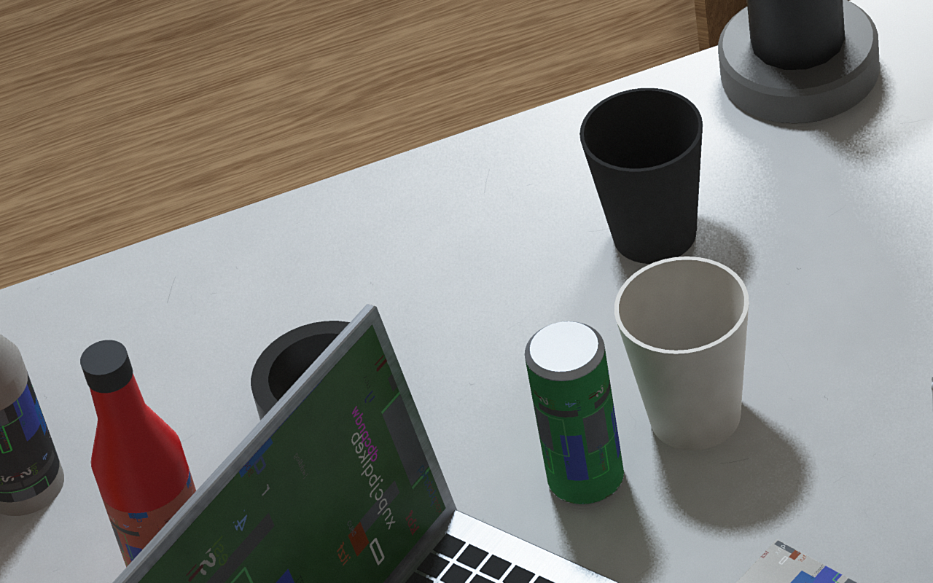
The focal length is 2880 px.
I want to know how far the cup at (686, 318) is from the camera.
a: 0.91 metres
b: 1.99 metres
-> b
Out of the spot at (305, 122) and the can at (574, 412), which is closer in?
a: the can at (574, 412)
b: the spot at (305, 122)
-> a
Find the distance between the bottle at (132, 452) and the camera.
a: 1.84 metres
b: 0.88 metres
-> a
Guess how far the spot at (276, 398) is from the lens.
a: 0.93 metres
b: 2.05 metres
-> b
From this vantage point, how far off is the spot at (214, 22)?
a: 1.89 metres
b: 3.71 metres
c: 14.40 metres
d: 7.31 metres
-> b
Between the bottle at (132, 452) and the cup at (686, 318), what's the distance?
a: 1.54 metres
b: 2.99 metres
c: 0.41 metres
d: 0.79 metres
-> c
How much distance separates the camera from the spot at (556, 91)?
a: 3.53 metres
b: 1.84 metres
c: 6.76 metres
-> a
